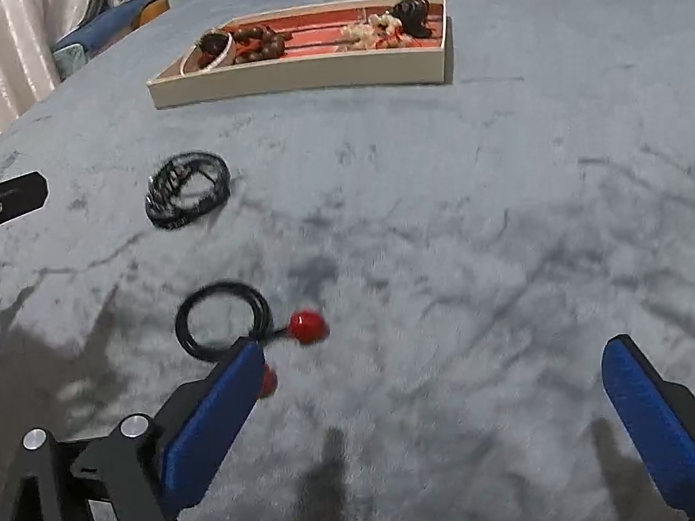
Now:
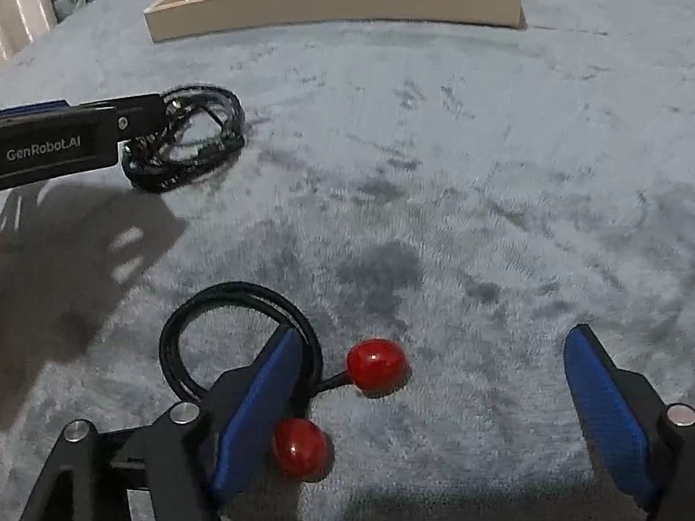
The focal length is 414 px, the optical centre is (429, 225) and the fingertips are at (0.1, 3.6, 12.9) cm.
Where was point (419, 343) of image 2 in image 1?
[333, 314]
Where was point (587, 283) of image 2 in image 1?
[449, 277]
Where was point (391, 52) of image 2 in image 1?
[336, 118]
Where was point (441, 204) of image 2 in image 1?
[356, 229]
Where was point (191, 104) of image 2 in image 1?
[190, 166]
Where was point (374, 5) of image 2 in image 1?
[328, 76]
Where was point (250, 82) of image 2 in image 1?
[233, 148]
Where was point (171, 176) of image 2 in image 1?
[181, 218]
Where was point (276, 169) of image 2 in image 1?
[250, 211]
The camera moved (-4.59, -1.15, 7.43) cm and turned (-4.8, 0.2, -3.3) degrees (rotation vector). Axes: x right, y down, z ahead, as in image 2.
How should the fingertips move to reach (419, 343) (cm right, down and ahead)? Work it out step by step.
Match in image 1: (333, 314)
Lens distortion: small
Corrected for the turn = (333, 314) rotated by (4.8, -0.2, 3.3) degrees = (329, 273)
Parallax in x = 329 - 419 = -90 px
Pixels from centre = 329 - 429 = -100 px
Depth = (focal length × move right - pixels from centre × move ahead) / parallax = (414 × (-4.59) - (-100) × 7.43) / (-90) = (-1900.26 - (-743)) / (-90) = -1157.26 / (-90) = 12.9 cm
Right of the camera = (x - centre x) × depth / focal length = (419 - 429) × 12.9 / 414 = -0.3 cm
Down from the camera = (y - centre y) × depth / focal length = (343 - 225) × 12.9 / 414 = 3.7 cm
From the fingertips = (right, down, depth) - fingertips = (-0.3, 3.7, 12.9) - (0.1, 3.6, 12.9) = (-0.4, 0.1, 0.0) cm
If I closed now, would that point be between the fingertips? yes
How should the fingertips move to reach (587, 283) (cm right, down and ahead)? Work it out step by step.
Match in image 1: (449, 277)
Lens distortion: small
Corrected for the turn = (449, 277) rotated by (4.8, -0.2, 3.3) degrees = (445, 243)
Parallax in x = 445 - 587 = -142 px
Pixels from centre = 445 - 429 = 16 px
Depth = (focal length × move right - pixels from centre × move ahead) / parallax = (414 × (-4.59) - 16 × 7.43) / (-142) = (-1900.26 - 118.88) / (-142) = -2019.14 / (-142) = 14.2 cm
Right of the camera ≈ 5.7 cm
Down from the camera ≈ 2.1 cm
From the fingertips = (right, down, depth) - fingertips = (5.7, 2.1, 14.2) - (0.1, 3.6, 12.9) = (5.6, -1.5, 1.3) cm
If I closed now, would that point be between the fingertips? no
